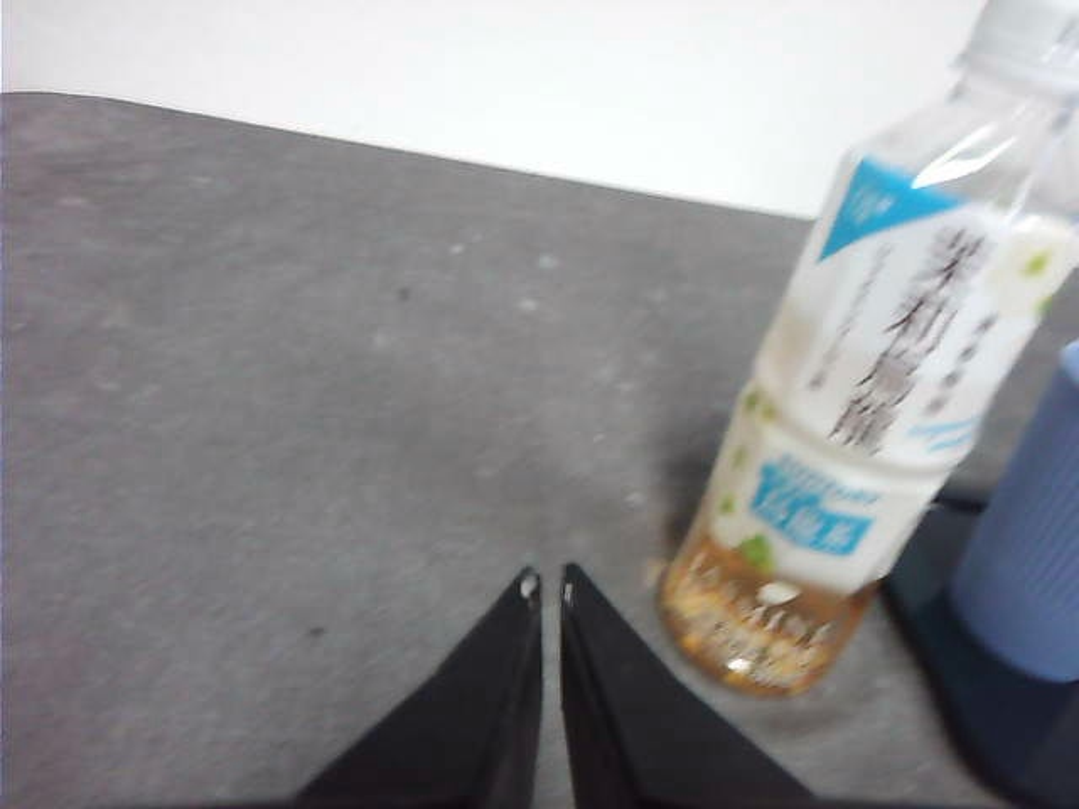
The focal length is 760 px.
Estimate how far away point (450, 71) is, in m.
0.646
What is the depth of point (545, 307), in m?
0.481
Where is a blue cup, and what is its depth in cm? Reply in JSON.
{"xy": [1017, 577], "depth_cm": 28.3}
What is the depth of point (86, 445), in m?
0.301
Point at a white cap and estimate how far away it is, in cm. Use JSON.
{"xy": [1024, 41], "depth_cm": 16.9}
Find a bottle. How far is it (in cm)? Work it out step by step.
Location: (938, 253)
Edges: (791, 278), (993, 393)
Size in pixels = √((993 - 791)² + (393 - 278)²) = 232 px
Real size ≈ 5.9 cm
Depth = focal length × real size / size in pixels = 760 × 5.9 / 232 = 19.3 cm
